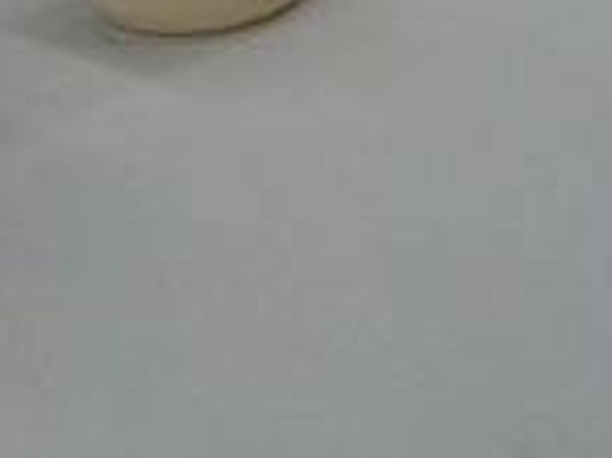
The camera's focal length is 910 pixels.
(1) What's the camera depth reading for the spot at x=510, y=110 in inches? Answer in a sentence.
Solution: The scene depth at the spot at x=510, y=110 is 11.4 in.
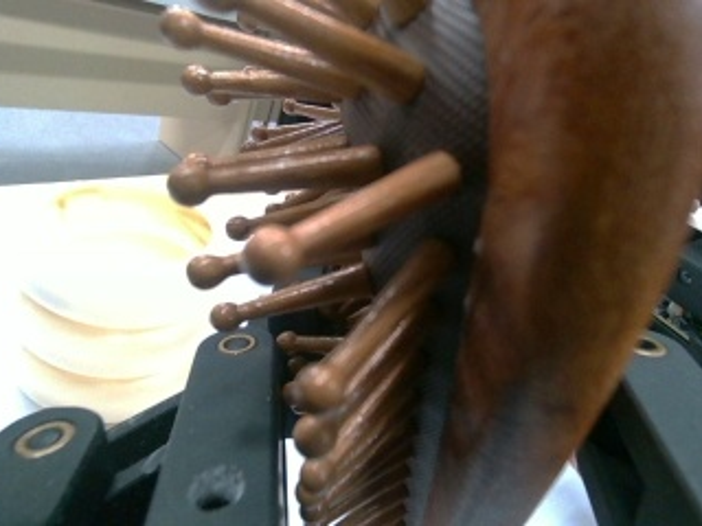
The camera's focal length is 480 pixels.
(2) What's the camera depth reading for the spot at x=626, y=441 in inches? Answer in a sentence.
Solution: The scene depth at the spot at x=626, y=441 is 2.6 in.
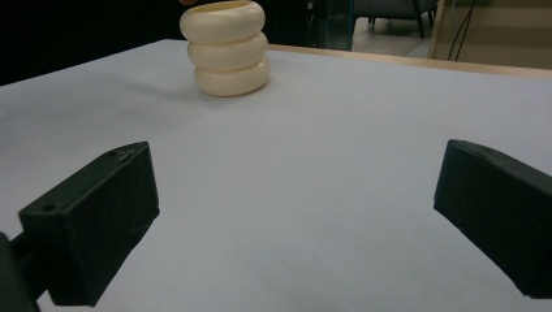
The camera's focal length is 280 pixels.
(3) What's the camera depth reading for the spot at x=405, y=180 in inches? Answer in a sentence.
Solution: The scene depth at the spot at x=405, y=180 is 8.1 in.
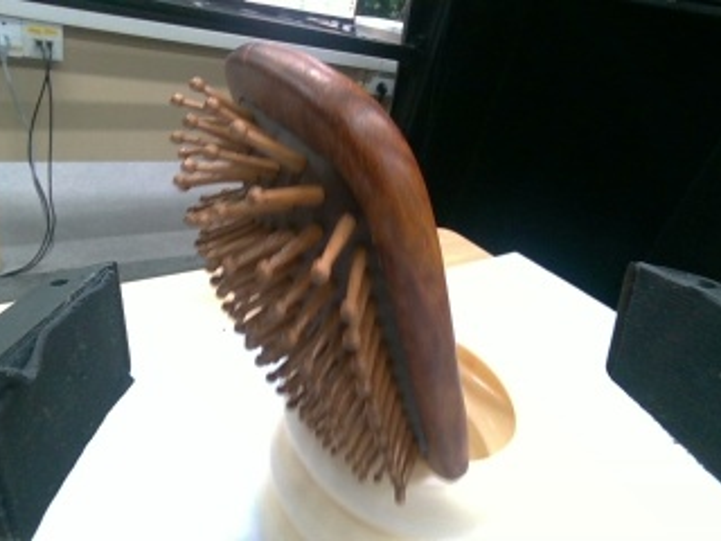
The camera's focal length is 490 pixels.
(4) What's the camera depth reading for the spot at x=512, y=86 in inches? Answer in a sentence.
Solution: The scene depth at the spot at x=512, y=86 is 49.8 in.
